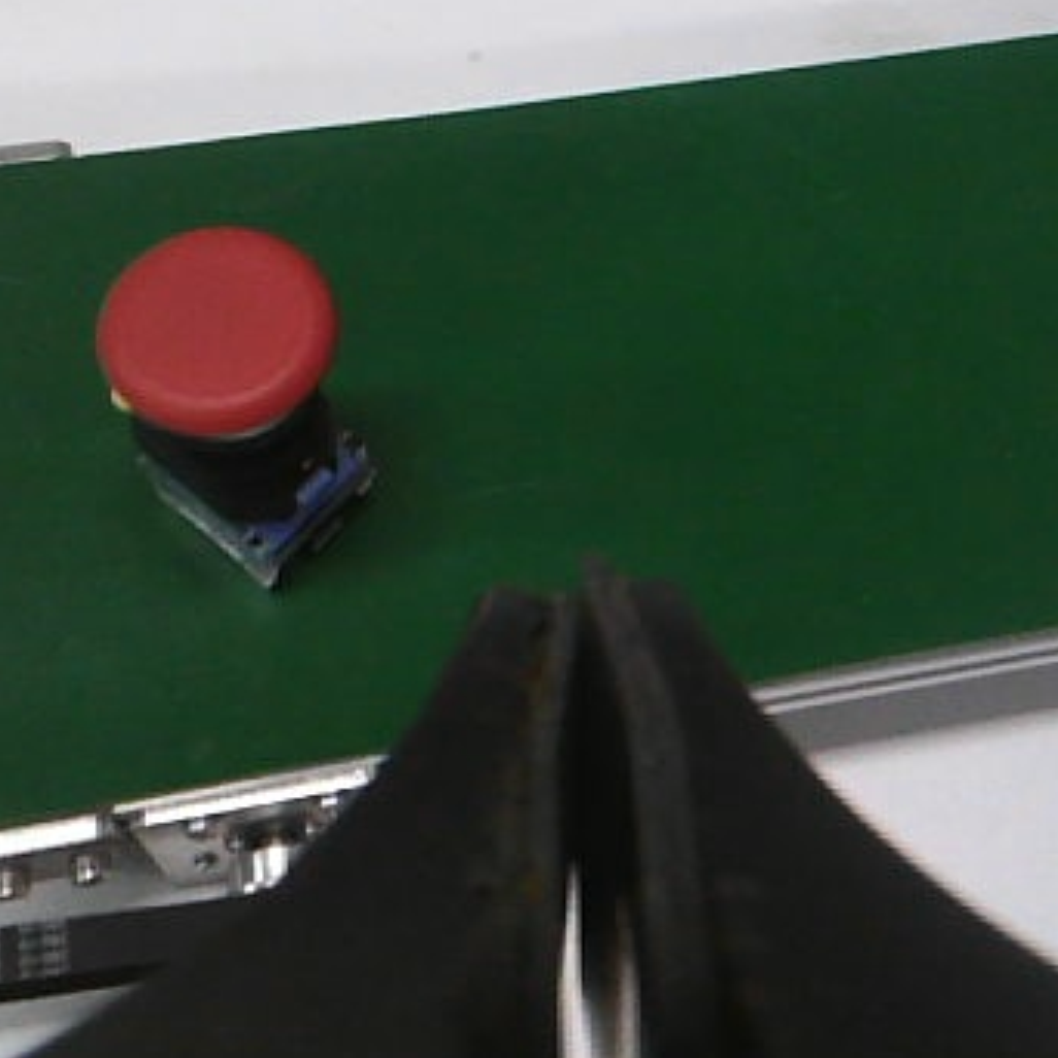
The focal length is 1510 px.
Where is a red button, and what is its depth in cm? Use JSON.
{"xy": [218, 329], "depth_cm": 25.2}
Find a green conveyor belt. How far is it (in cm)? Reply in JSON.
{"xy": [907, 354], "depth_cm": 33.8}
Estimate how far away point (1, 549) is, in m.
0.305
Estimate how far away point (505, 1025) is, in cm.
6.6
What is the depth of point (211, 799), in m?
0.285
